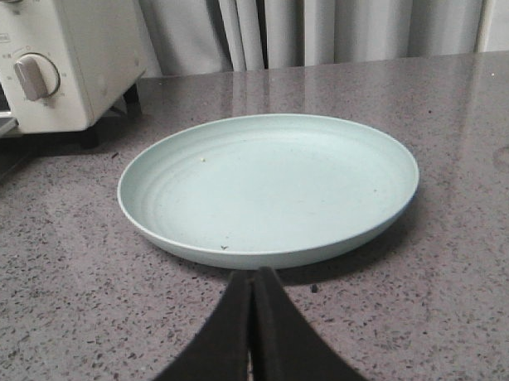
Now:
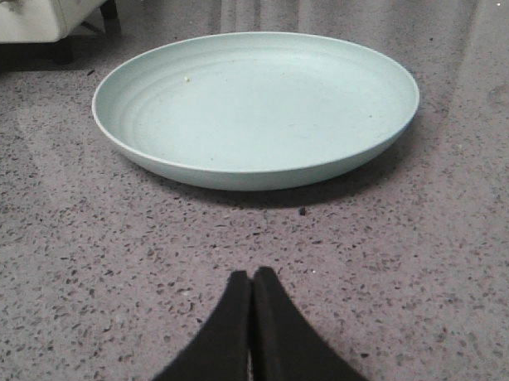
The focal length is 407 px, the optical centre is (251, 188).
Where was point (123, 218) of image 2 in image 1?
[145, 299]
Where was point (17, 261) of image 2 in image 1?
[47, 345]
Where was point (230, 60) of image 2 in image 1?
[242, 139]
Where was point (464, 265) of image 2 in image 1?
[473, 341]
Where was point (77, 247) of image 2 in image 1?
[102, 330]
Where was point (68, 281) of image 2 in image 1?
[94, 365]
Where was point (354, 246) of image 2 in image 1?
[365, 324]
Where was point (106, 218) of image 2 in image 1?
[129, 300]
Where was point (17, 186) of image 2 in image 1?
[47, 270]
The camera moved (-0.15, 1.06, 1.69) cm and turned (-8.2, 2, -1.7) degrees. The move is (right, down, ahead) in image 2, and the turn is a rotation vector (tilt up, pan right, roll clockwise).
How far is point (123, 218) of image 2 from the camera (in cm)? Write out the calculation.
Match in image 1: (145, 299)
Lens distortion: small
With the camera's turn undone = (145, 299) rotated by (8.2, -2, 1.7) degrees = (130, 236)
Parallax in y = 236 - 218 = 18 px
Pixels from centre = 236 - 188 = 48 px
Depth = (focal length * move down - pixels from centre * move ahead) / parallax = (407 * 1.06 - 48 * 1.69) / 18 = (431.42 - 81.12) / 18 = 350.3 / 18 = 19.5 cm
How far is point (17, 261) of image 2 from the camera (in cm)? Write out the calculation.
Match in image 1: (47, 345)
Lens distortion: small
With the camera's turn undone = (47, 345) rotated by (8.2, -2, 1.7) degrees = (34, 277)
Parallax in x = 34 - 17 = 17 px
Pixels from centre = 34 - 251 = -217 px
Depth = (focal length * move right - pixels from centre * move ahead) / parallax = (407 * (-0.15) - (-217) * 1.69) / 17 = (-61.05 - (-366.73)) / 17 = 305.68 / 17 = 18.0 cm
